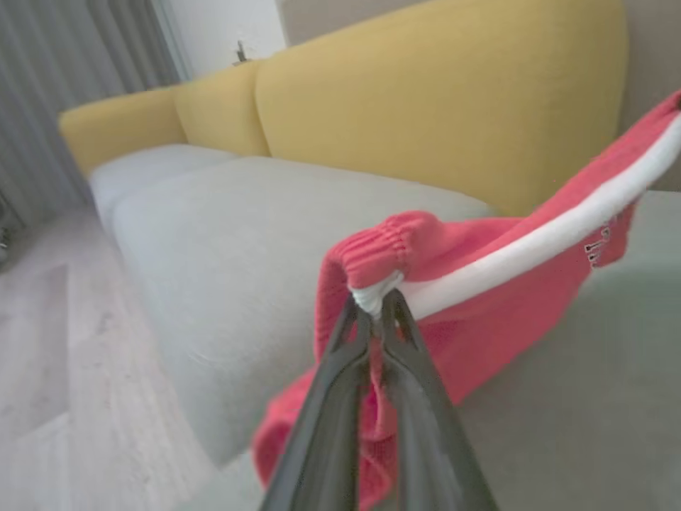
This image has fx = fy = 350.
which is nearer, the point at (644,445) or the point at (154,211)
the point at (644,445)
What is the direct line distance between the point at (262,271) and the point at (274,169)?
about 61.3 centimetres
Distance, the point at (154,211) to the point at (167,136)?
about 162.3 centimetres
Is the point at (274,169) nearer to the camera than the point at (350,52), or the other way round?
the point at (350,52)
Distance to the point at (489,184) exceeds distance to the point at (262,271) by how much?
about 15.4 centimetres
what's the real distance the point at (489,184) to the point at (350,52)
about 48.0 centimetres
